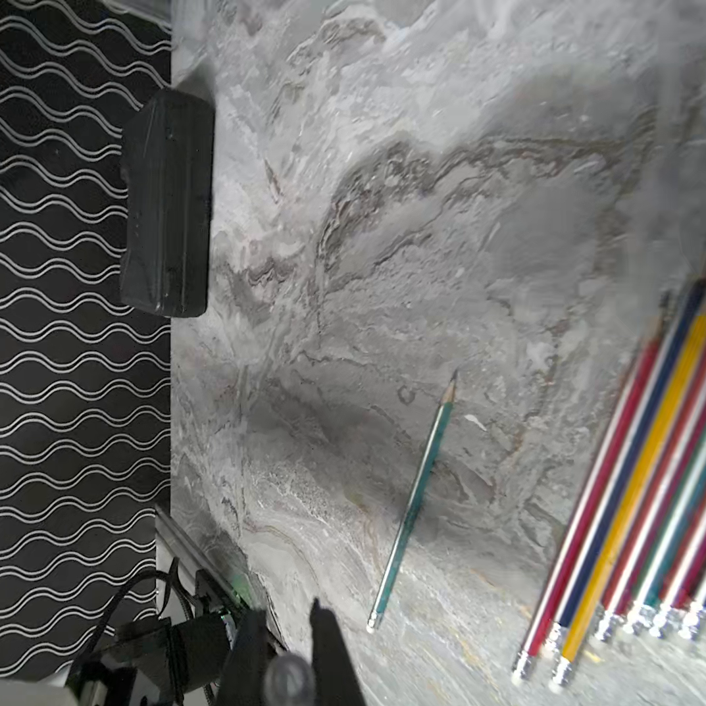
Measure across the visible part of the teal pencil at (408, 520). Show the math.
Real size: about 18.4 cm
Edges: (371, 632), (457, 373)
Size in the image = sqrt((457 - 371)^2 + (632 - 373)^2) = 273 px
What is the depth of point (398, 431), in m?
0.29
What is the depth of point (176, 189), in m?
0.50
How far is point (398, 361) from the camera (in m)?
0.29
